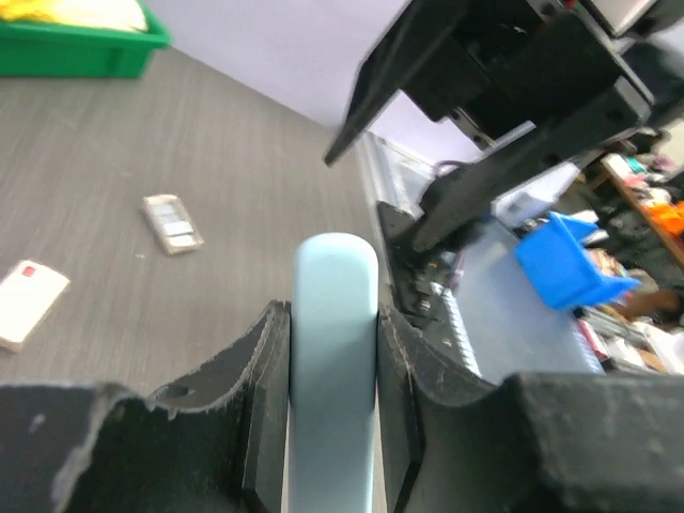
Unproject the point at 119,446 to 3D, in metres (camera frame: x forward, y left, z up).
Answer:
(0.034, 0.018, -0.015)

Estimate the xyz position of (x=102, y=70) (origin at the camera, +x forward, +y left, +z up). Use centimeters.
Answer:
(44.0, 25.6, 20.0)

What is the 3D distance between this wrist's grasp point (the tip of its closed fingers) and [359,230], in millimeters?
423

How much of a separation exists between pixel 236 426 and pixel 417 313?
47.9 cm

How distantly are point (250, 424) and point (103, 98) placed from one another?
46.9 centimetres

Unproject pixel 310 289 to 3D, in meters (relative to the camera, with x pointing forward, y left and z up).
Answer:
(0.128, 0.010, -0.009)

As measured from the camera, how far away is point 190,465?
0.050m

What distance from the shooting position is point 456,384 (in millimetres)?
76

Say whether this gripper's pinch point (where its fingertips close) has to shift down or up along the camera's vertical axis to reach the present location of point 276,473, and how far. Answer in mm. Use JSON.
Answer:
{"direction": "down", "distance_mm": 31}

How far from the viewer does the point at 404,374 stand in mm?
84

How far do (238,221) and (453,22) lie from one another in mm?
305

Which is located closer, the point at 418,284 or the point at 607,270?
the point at 418,284

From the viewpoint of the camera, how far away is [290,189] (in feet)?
1.733

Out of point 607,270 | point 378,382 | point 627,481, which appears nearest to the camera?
point 627,481

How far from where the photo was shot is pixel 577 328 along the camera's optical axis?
2.690ft

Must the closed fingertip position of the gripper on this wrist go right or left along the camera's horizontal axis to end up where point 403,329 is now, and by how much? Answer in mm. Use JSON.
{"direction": "right", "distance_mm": 19}

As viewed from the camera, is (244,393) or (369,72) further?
(369,72)

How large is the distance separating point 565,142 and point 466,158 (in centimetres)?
68.6

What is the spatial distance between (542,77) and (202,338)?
0.295 meters

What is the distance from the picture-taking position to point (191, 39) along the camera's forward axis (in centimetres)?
60.4

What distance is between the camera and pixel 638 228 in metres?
3.350

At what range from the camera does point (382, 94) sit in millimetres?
205

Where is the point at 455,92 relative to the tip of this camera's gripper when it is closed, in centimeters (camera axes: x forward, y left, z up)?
(9.1, -6.8, 11.4)

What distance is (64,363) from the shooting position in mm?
271

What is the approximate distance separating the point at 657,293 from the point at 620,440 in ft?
8.929

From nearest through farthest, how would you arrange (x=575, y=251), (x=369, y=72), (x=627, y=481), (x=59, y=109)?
(x=627, y=481) → (x=369, y=72) → (x=59, y=109) → (x=575, y=251)

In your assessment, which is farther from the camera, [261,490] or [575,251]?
[575,251]
